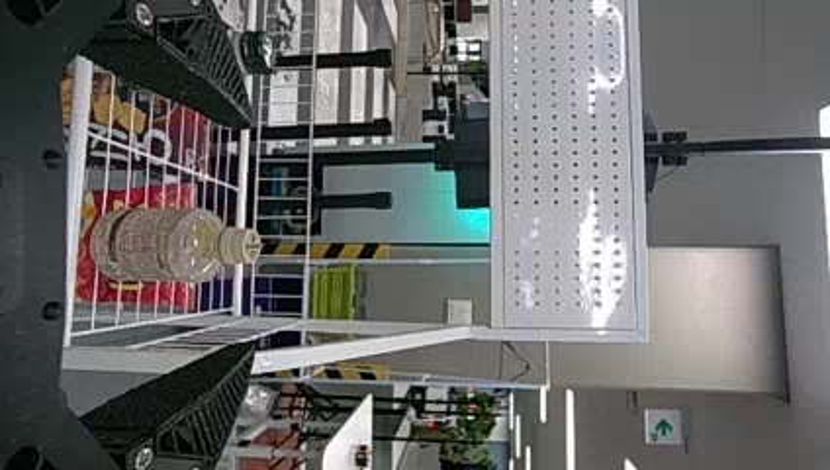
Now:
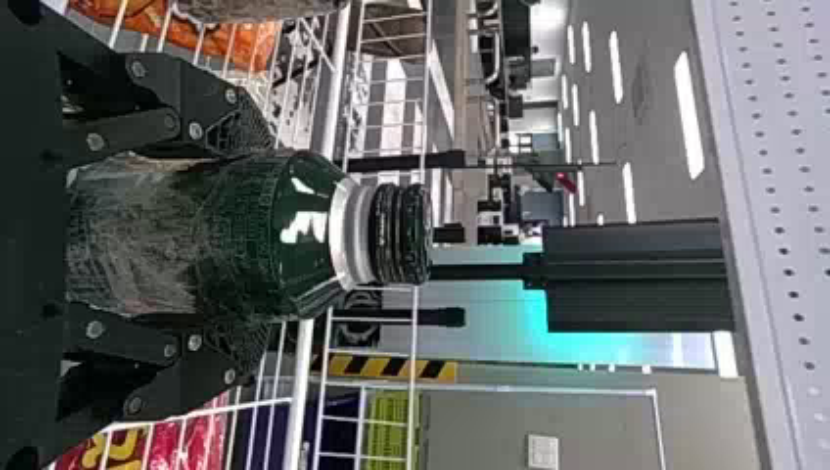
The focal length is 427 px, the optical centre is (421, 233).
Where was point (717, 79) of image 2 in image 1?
out of view
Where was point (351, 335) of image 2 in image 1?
[294, 226]
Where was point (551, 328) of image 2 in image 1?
[459, 203]
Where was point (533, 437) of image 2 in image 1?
[451, 302]
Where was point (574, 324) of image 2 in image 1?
[476, 199]
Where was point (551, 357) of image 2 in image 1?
[468, 238]
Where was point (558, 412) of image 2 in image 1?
[472, 280]
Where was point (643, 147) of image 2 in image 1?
hidden
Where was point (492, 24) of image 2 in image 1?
out of view
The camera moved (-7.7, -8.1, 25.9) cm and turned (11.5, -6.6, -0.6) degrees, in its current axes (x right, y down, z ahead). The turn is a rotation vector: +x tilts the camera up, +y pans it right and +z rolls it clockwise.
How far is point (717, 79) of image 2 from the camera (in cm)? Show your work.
Same point in image 1: out of view, so can't triangulate
Depth by eye ≈ 35.5 cm
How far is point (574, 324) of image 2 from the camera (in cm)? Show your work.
Same point in image 1: (476, 199)
Lens distortion: small
Corrected for the turn = (476, 199) rotated by (-11.5, 6.6, 0.6) degrees = (527, 286)
Shift in x = 527 − 574 = -47 px
Pixels from centre = 527 − 421 = 106 px
Depth = (focal length × move right − pixels from centre × move ahead) / shift = (427 × (-7.7) − 106 × 25.9) / (-47) = (-3287.9 − 2745.4) / (-47) = -6033.3 / (-47) = 128.4 cm
